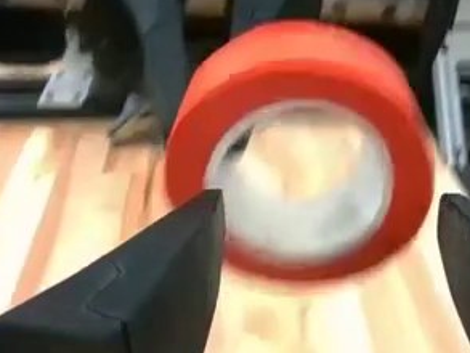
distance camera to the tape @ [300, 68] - 0.105 m
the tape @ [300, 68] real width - 0.057 m
